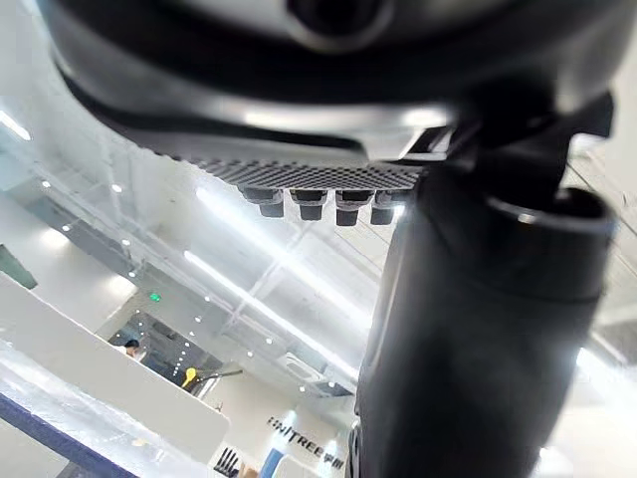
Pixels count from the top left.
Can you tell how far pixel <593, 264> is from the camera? approx. 0.041 m
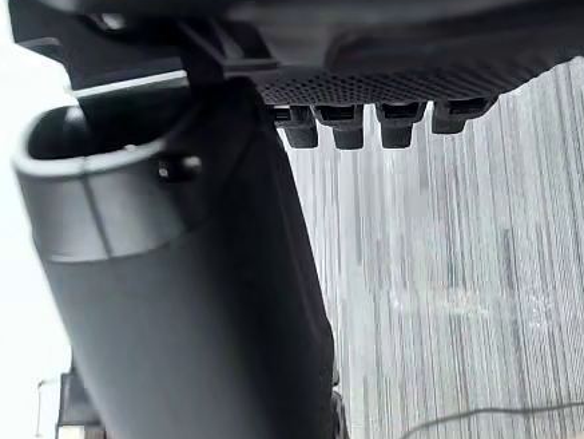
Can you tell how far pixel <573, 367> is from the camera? approx. 0.663 m
